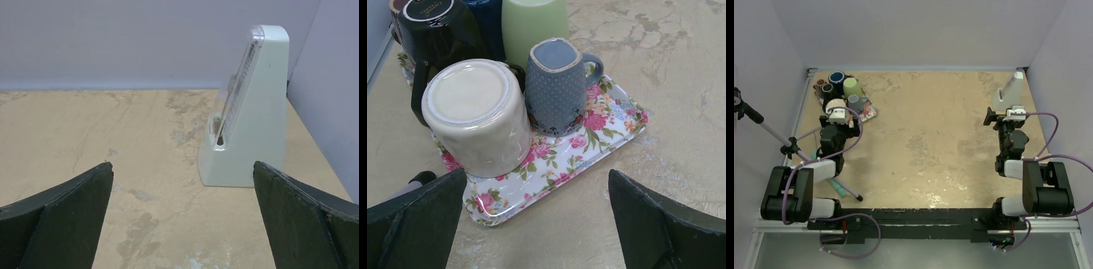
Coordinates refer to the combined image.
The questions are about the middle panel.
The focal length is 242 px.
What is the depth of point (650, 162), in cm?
25.4
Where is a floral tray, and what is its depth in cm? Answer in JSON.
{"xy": [610, 125], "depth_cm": 27.6}
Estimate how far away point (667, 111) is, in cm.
28.7
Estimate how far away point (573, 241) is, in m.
0.22
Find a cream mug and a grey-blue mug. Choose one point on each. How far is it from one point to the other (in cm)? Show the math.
Cream mug: pixel (477, 118), depth ≈ 18.1 cm
Grey-blue mug: pixel (555, 90), depth ≈ 21.6 cm
Difference across the image ≈ 6.6 cm
Depth difference = 21.6 - 18.1 = 3.5 cm
Total distance = √(difference across the image² + depth difference²) = √(6.6² + 3.5²) = 7.5 cm
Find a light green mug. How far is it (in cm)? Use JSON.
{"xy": [533, 22], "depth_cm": 24.0}
